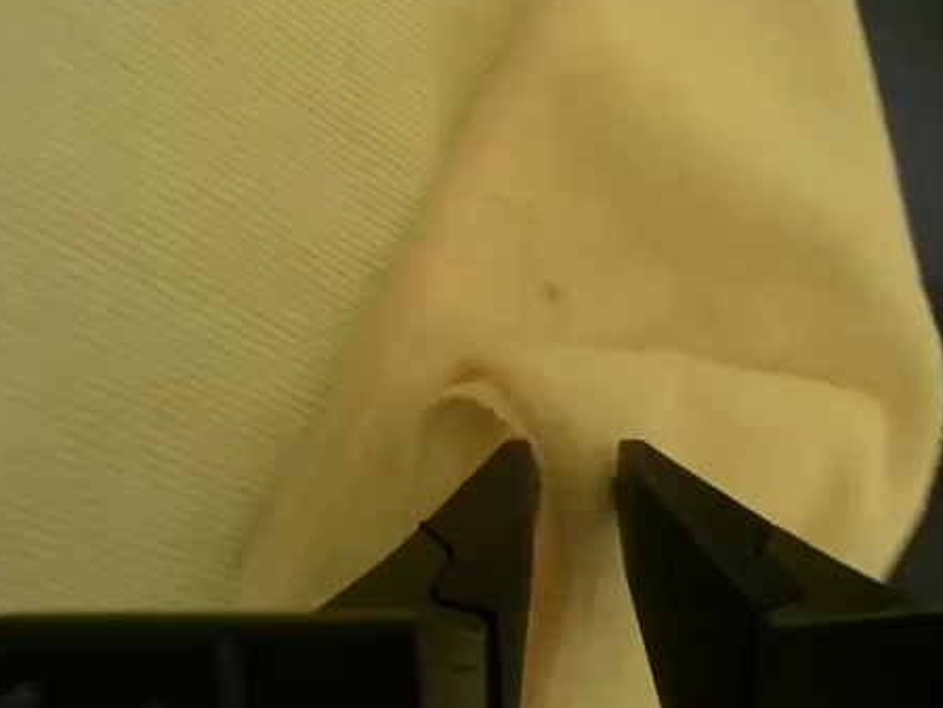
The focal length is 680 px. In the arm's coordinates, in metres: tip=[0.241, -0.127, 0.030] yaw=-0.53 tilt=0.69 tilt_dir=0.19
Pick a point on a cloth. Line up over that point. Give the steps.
Cloth: pixel (148, 148)
Going straight down, the gripper lands at: (475, 464)
Gap right in the picture ≈ -0.062 m
Gap up in the picture ≈ 0.054 m
Picture right, in the arm's axes = (cos(yaw), sin(yaw)) = (cos(-0.53), sin(-0.53)) = (0.863, -0.506)
Picture up, in the arm's axes = (-sin(yaw), cos(yaw)) = (0.506, 0.863)
Move = gap right × picture right + gap up × picture up = -0.062 × (0.863, -0.506) + 0.054 × (0.506, 0.863) = (-0.026, 0.078) m
Target = tip + move = (0.241, -0.127) + (-0.026, 0.078) = (0.215, -0.049) m
Distance to move = √((-0.026)² + 0.078²) = 0.082 m
Lined up before moving (within 0.02 m)? 0.082 ≥ 0.02, so no
